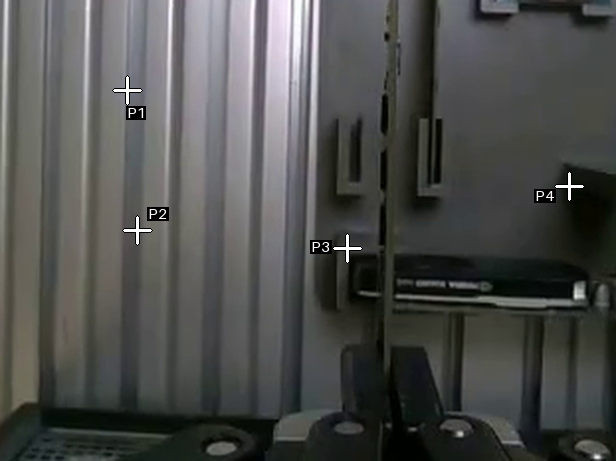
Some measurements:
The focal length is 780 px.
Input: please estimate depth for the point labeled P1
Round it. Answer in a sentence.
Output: The range from the camera to the point labeled P1 is 37 centimetres.
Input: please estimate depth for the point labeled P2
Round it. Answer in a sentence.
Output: The point labeled P2 is at a depth of 38 centimetres.
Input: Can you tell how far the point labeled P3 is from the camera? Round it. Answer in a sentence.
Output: The picture puts the point labeled P3 at a depth of 35 centimetres.
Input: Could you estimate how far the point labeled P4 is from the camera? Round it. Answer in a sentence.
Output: The distance from the camera to the point labeled P4 is 37 centimetres.
